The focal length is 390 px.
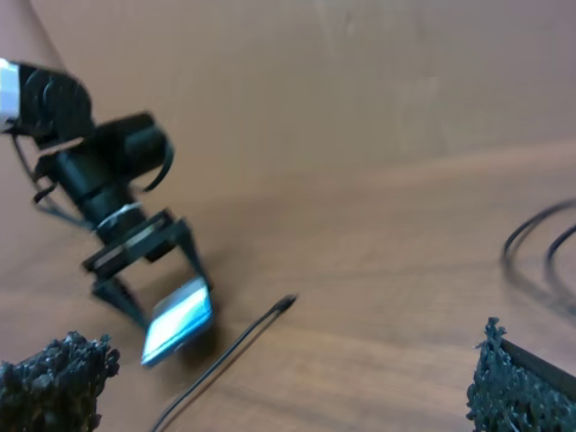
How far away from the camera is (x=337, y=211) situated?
0.566 meters

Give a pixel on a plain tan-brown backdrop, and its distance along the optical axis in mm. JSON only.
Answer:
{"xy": [333, 72], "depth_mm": 624}

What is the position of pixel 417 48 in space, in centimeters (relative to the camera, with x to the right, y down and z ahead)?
(18.3, -23.7, 54.6)

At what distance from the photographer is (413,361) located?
30.1cm

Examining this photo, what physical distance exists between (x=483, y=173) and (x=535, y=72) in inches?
5.62

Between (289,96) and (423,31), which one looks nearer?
(423,31)

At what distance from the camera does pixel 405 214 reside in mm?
492

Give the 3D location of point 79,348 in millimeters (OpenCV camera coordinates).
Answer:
(-45, 29, 85)

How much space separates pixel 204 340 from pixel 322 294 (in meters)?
0.136

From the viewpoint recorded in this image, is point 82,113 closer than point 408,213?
Yes

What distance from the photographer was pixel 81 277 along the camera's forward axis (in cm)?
71.8

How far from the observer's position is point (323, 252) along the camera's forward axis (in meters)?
0.486

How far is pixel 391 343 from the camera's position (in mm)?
323

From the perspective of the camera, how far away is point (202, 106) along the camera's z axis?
795mm

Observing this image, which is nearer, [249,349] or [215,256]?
[249,349]

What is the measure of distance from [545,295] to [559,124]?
12.36 inches

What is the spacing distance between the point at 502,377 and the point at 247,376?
30.1 cm

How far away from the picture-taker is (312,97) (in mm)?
664
